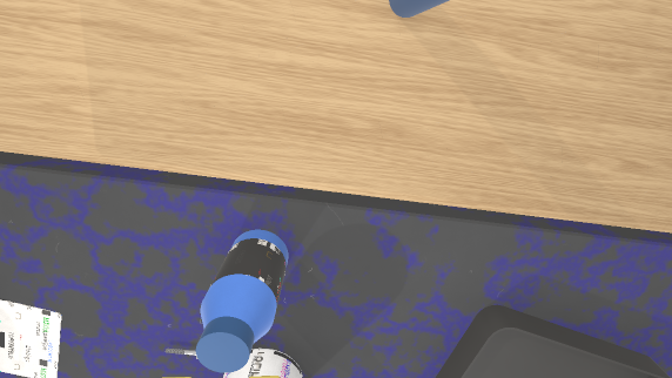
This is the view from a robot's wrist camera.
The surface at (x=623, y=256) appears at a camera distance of 0.309 m.
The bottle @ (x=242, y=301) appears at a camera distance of 0.226 m.
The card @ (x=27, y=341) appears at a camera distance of 0.342 m.
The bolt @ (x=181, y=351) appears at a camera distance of 0.340 m.
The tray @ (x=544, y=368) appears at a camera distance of 0.350 m.
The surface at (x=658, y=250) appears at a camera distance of 0.307 m.
